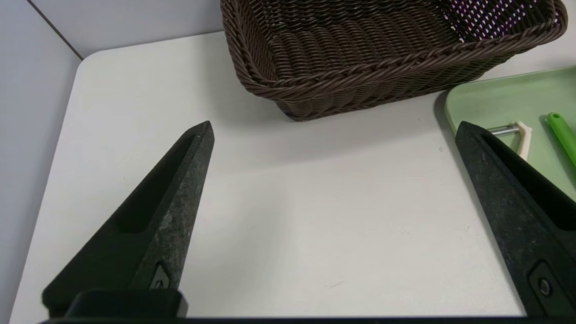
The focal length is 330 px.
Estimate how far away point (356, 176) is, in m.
0.322
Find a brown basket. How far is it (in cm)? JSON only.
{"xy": [379, 25], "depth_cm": 41.7}
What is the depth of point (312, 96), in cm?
26.0
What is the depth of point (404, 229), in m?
0.294
